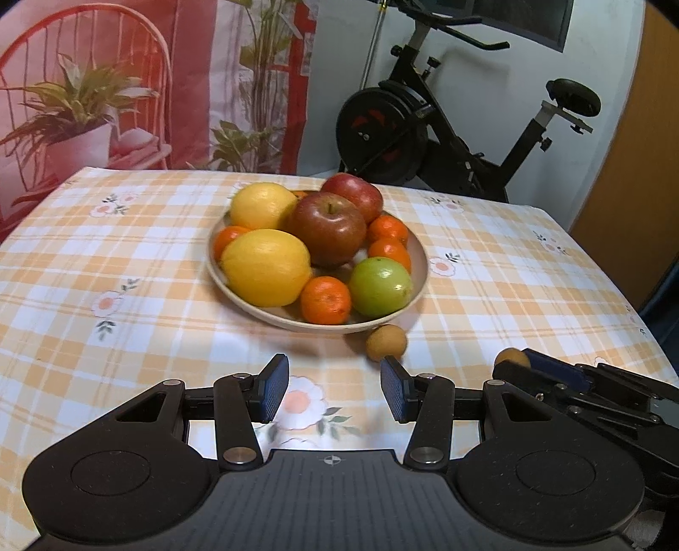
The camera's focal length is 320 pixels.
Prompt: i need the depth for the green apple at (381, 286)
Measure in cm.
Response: roughly 22.1 cm

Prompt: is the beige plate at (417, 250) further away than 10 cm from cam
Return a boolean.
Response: true

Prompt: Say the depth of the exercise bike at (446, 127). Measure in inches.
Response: roughly 41.5 in

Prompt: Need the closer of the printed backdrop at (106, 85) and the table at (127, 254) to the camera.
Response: the table

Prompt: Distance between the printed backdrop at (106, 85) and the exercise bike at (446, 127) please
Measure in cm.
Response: roughly 111.2 cm

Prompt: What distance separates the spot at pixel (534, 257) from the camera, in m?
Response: roughly 0.371 m

